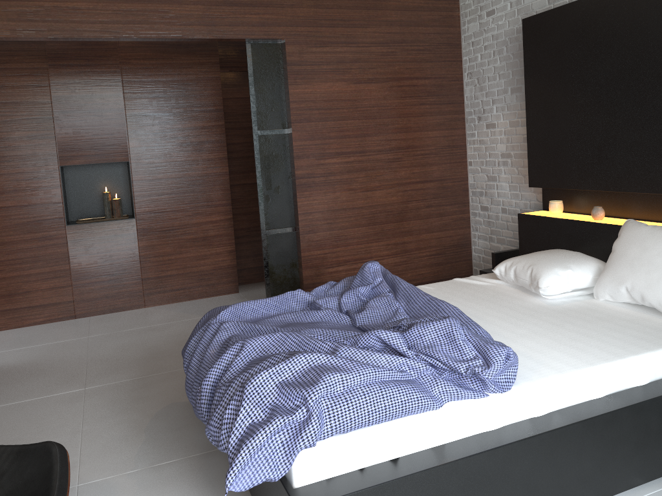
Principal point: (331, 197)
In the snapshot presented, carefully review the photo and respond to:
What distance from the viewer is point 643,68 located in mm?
2959

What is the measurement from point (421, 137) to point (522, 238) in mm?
1231

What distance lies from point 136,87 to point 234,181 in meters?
1.27

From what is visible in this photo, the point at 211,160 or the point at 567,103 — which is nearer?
the point at 567,103

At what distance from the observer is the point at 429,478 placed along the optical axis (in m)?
1.68

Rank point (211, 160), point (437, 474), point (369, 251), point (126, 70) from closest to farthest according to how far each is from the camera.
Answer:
point (437, 474) → point (369, 251) → point (126, 70) → point (211, 160)

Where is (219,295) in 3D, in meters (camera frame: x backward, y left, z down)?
(-5.28, 1.03, 0.91)

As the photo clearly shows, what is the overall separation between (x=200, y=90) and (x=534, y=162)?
9.68ft

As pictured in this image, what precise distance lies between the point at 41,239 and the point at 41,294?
457 millimetres

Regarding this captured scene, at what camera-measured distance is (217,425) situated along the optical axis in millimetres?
1753

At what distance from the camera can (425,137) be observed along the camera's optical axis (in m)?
4.60

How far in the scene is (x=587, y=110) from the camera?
3322 millimetres

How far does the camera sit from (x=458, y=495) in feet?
5.64

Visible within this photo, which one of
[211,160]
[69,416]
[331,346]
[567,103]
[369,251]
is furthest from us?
[211,160]

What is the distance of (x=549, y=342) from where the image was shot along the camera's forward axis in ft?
7.66

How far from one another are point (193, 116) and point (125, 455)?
10.5 feet

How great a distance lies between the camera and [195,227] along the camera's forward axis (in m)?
5.17

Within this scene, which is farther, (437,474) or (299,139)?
(299,139)

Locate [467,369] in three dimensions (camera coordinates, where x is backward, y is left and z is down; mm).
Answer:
(-1860, -443, 561)

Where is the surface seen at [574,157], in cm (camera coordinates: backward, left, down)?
(-345, -147, -24)

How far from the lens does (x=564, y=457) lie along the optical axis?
73.6 inches

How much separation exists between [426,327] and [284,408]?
1.95 feet

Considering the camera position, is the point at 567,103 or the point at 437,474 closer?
the point at 437,474
